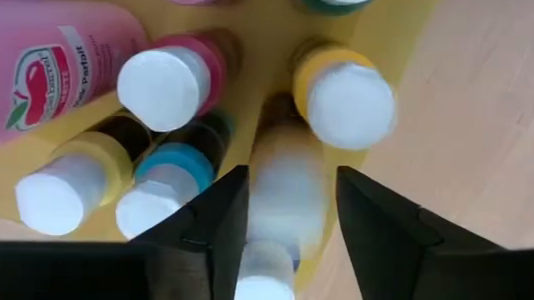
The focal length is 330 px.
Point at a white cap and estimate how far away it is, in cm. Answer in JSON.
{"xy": [61, 191], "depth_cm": 11.8}
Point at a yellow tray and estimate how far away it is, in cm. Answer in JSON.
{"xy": [380, 31], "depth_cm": 18.9}
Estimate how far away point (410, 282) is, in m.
0.062
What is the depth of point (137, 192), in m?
0.116
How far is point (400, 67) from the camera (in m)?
0.195
